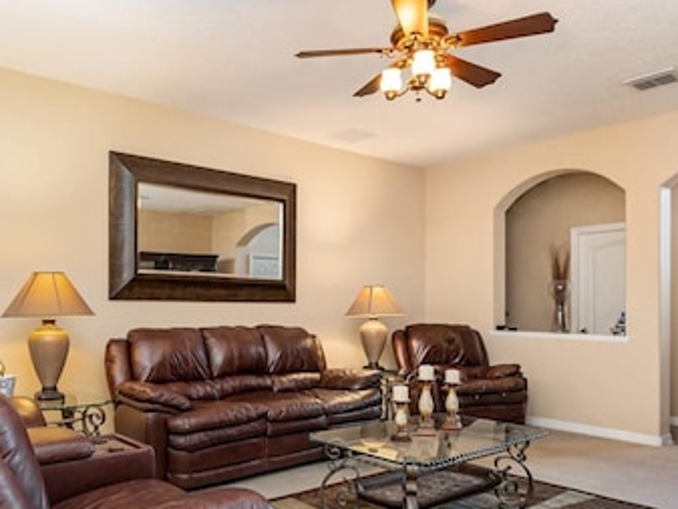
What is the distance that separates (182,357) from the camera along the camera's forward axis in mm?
4278

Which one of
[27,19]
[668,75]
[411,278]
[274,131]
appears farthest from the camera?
[411,278]

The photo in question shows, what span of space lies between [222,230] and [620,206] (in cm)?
441

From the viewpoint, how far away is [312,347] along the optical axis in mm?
5201

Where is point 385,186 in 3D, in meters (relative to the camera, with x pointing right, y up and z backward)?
(0.44, 0.71, -6.71)

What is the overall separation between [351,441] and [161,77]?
2.77 meters

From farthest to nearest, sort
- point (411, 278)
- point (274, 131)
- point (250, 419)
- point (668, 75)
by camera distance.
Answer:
point (411, 278), point (274, 131), point (668, 75), point (250, 419)

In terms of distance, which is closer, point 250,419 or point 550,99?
point 250,419

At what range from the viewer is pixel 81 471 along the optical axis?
2.07m

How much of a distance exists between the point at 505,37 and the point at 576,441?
12.5 feet

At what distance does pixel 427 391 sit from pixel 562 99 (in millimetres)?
2697

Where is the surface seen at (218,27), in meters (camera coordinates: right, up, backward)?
(-0.71, 1.28, -3.46)

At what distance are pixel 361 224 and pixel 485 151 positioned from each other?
146 centimetres

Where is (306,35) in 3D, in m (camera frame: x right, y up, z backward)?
(-0.22, 1.25, -3.63)

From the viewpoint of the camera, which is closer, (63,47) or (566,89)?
(63,47)

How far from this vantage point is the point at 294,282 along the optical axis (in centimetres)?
559

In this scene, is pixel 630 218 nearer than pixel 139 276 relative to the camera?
No

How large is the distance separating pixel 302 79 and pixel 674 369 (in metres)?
4.87

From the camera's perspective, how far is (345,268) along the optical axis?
242 inches

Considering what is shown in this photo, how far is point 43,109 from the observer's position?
402cm

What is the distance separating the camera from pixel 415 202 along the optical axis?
23.3ft

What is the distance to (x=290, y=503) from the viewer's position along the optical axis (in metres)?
3.32

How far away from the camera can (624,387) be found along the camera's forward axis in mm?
5663
